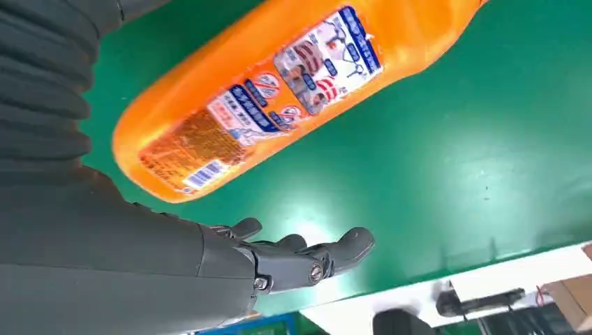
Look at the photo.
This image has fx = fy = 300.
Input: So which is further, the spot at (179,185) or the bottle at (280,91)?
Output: spot at (179,185)
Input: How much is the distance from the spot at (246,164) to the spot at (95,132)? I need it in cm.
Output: 16.0
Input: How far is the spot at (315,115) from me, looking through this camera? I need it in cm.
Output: 19.6
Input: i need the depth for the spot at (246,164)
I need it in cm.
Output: 21.8
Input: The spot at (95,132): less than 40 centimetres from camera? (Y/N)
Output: Y
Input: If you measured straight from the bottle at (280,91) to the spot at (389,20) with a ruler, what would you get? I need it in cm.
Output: 7.1
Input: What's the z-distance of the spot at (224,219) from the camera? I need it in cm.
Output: 38.8
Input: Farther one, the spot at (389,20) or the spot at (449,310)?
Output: spot at (449,310)
